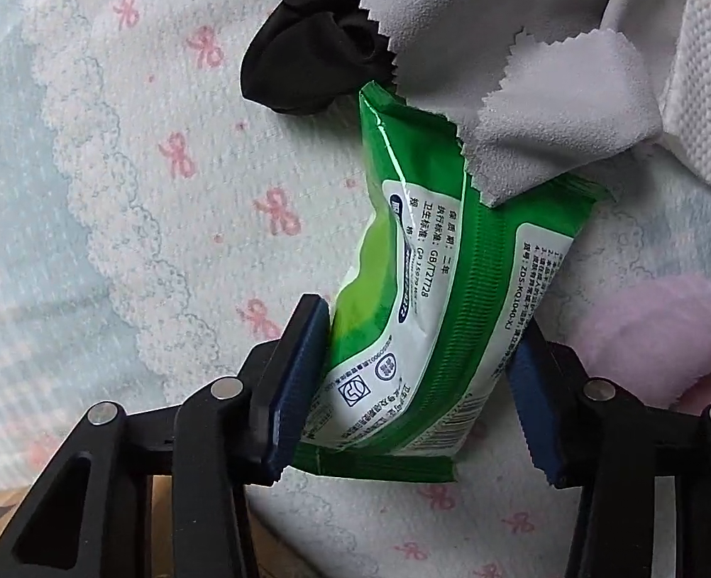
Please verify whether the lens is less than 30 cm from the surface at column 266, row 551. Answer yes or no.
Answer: Yes.
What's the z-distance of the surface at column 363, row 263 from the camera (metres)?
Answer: Approximately 0.111 m.
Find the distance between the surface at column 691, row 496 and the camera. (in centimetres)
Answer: The surface at column 691, row 496 sits about 5.4 cm away.
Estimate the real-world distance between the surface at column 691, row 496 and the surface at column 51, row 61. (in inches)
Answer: Approximately 9.0 in.
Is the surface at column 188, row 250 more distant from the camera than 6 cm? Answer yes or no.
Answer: Yes.
